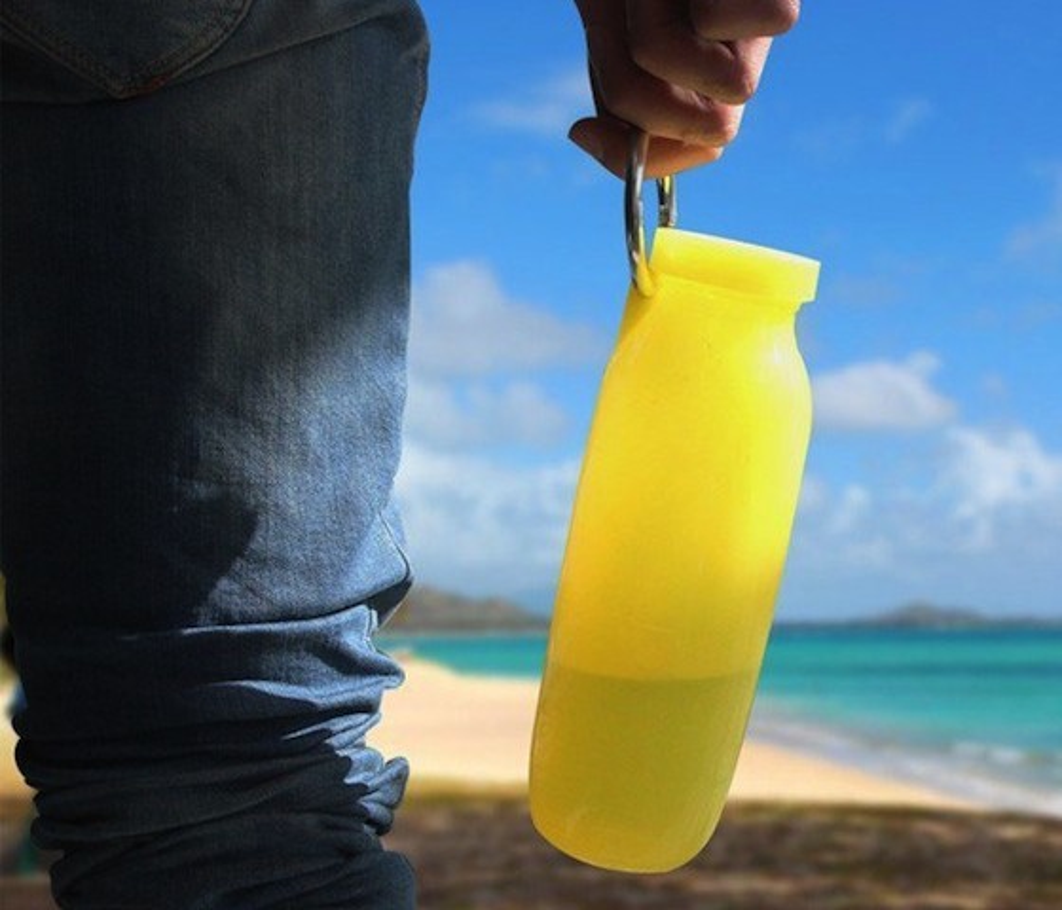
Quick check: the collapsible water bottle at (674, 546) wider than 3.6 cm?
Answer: Yes.
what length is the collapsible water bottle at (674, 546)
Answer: Approx. 23.8 cm.
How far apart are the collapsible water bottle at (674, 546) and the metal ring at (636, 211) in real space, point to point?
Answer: Approx. 13.7 cm.
